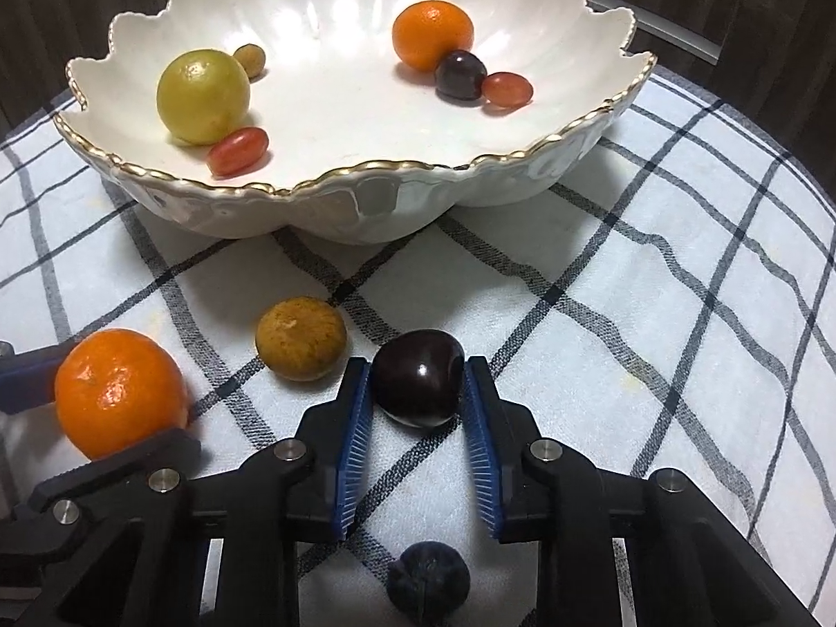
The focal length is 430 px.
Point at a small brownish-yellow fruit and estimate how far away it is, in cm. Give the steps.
Pixel: (301, 339)
Edge pixels: (268, 308), (334, 368)
Size in pixels = sqrt((334 - 268)**2 + (368 - 308)**2) = 89 px
Actual size ~ 2.6 cm
Distance from the camera = focal length * actual size / size in pixels = 430 * 2.6 / 89 = 12.6 cm
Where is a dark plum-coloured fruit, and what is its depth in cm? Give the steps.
Pixel: (419, 376)
Edge pixels: (410, 426), (422, 329)
Size in pixels = sqrt((422 - 410)**2 + (426 - 329)**2) = 98 px
Actual size ~ 2.7 cm
Distance from the camera = focal length * actual size / size in pixels = 430 * 2.7 / 98 = 11.8 cm
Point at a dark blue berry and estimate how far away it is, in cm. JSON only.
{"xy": [429, 572], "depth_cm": 8.3}
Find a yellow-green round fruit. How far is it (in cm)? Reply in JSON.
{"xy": [202, 97], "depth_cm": 16.4}
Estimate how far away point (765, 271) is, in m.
0.15
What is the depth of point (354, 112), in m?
0.21
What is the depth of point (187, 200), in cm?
9.8
